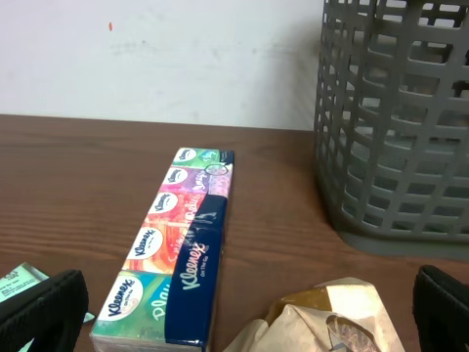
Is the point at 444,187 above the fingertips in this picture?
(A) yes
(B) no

A

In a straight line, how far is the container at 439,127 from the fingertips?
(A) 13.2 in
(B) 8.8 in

B

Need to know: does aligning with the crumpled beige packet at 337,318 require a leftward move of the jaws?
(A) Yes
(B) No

B

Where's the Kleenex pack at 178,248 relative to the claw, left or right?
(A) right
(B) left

B

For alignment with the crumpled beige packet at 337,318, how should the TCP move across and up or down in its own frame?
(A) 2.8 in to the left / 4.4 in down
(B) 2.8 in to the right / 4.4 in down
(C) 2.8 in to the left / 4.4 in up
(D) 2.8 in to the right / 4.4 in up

B

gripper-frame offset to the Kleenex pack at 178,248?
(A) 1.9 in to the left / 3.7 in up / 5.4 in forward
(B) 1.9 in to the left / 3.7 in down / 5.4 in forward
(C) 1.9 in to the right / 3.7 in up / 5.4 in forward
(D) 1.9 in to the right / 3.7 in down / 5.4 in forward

B

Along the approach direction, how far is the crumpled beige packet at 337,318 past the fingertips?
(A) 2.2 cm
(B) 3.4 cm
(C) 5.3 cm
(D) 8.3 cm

D

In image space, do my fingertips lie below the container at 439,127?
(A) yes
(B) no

A

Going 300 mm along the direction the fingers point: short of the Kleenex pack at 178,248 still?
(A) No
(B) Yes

A

